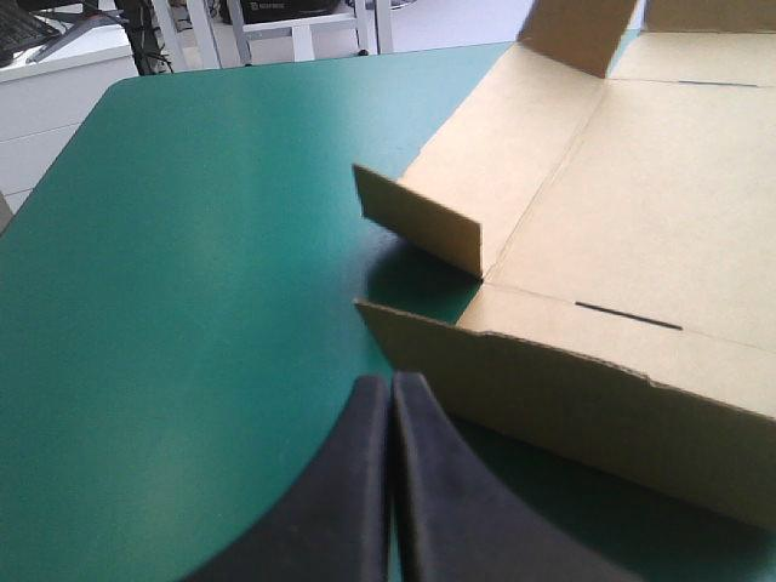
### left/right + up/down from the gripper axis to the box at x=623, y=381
Right by 89 mm and down by 50 mm.

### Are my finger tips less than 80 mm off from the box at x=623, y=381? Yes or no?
No.

